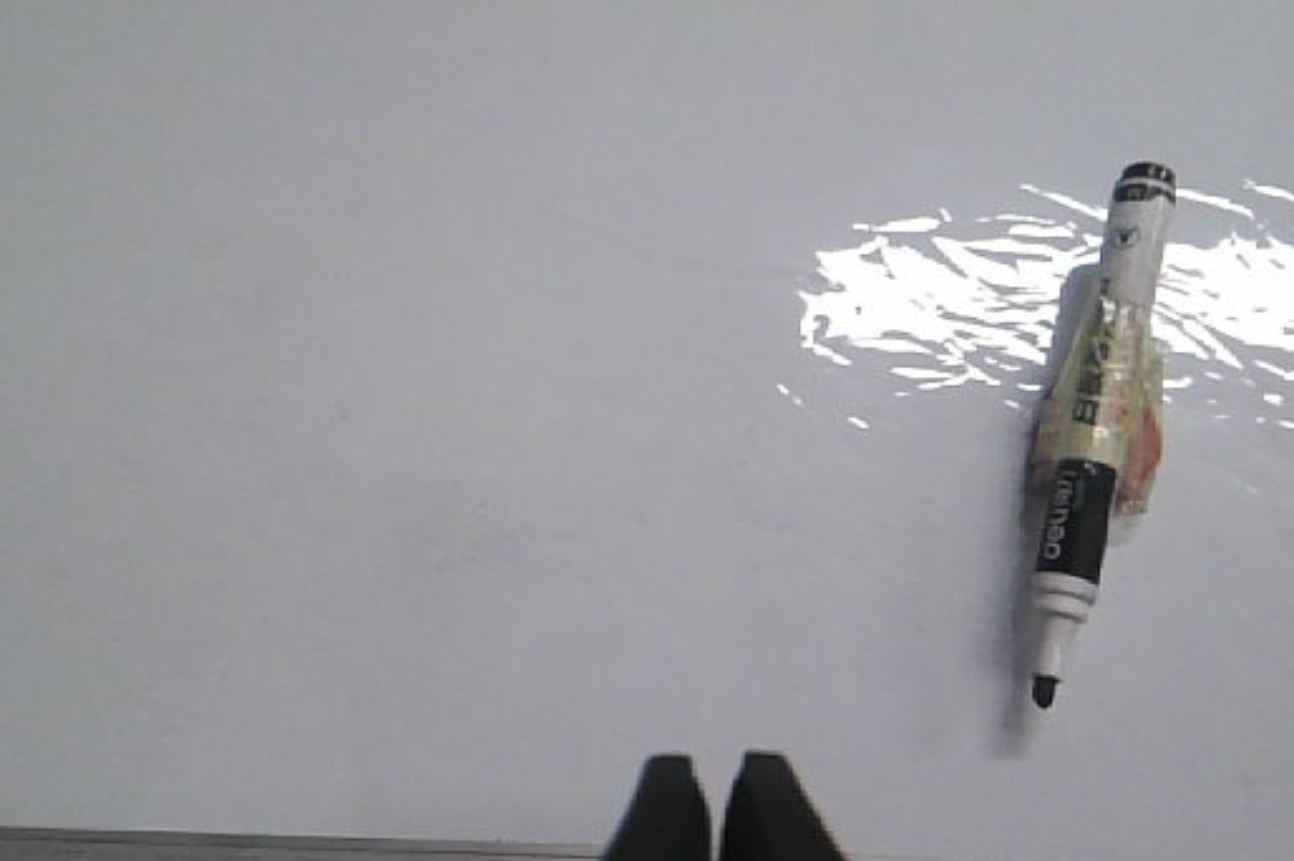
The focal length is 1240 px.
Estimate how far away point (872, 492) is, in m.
0.313
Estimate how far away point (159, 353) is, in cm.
32.4
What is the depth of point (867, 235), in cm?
33.8
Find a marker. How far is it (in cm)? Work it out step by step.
Position in the image: (1101, 414)
Edge pixels: (1039, 431), (1160, 439)
Span in pixels = sqrt((1160 - 1039)^2 + (439 - 431)^2) = 121 px
True span: about 3.0 cm
Distance from the camera = focal length * true span / span in pixels = 1240 * 3.0 / 121 = 30.7 cm
